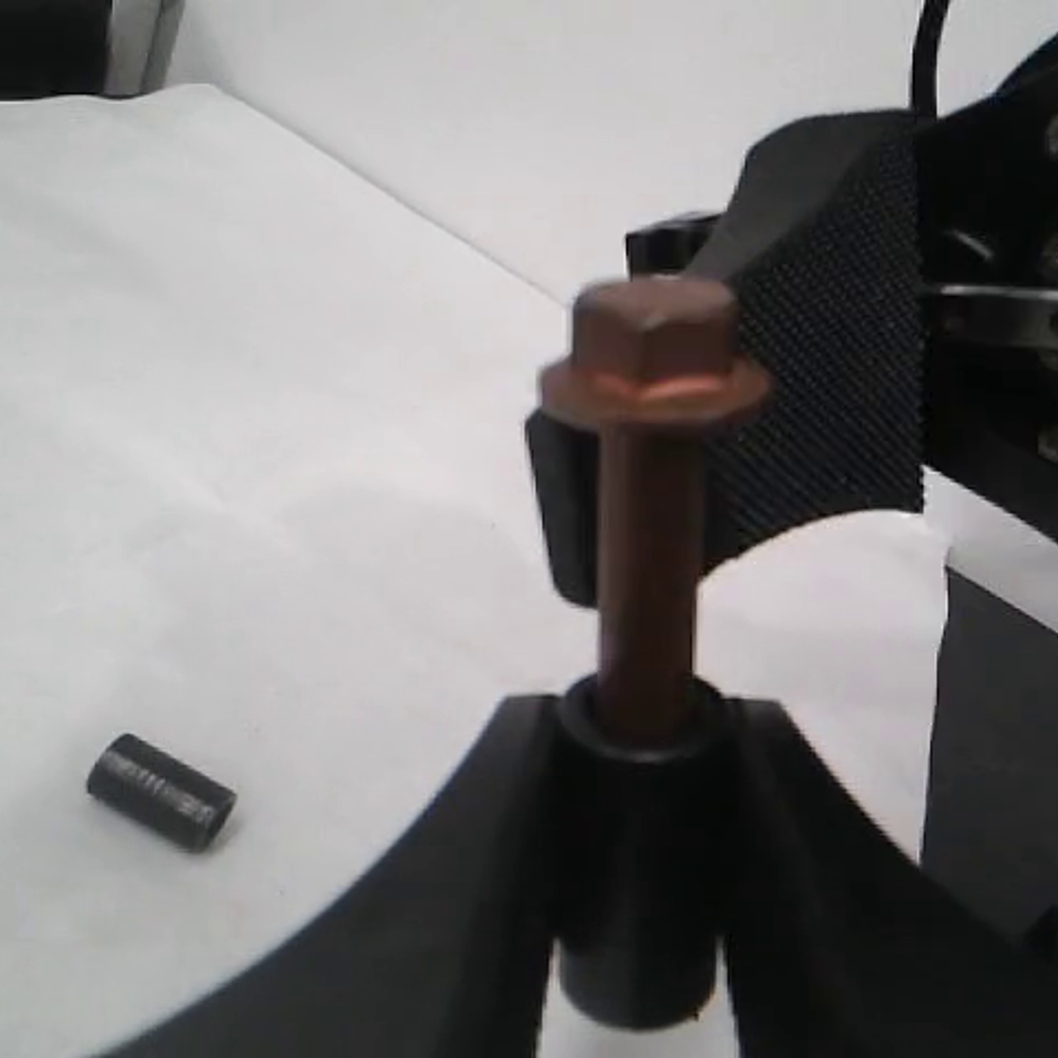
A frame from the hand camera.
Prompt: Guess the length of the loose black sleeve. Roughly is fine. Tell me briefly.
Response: 3 centimeters.

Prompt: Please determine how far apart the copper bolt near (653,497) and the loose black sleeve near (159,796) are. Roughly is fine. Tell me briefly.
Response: Straight line: 23 centimeters.

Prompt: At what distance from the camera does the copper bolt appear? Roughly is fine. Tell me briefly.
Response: That's 9 centimeters.

